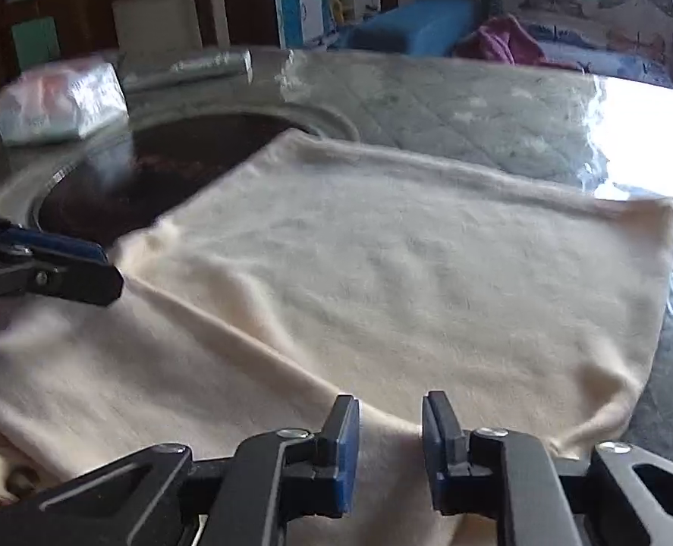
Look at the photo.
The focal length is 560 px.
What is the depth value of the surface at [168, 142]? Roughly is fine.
About 0.47 metres
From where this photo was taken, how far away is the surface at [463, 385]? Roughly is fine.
About 0.21 metres
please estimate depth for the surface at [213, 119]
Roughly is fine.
About 0.51 metres
